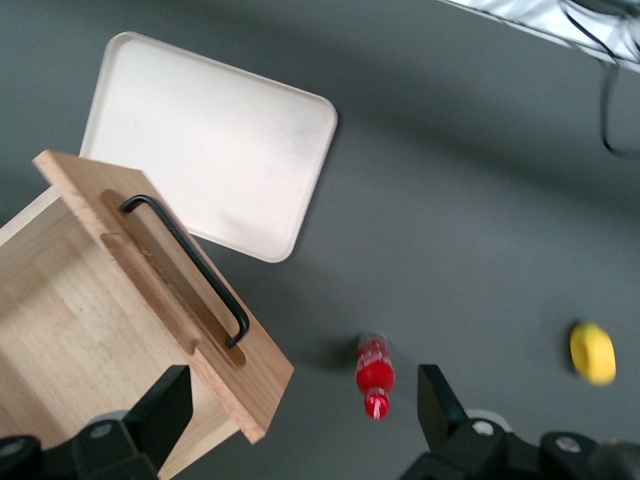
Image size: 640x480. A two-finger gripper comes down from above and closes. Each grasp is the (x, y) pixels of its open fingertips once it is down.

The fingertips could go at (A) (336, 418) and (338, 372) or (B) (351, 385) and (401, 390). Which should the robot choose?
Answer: B

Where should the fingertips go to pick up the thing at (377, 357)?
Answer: [[346, 393], [405, 391]]

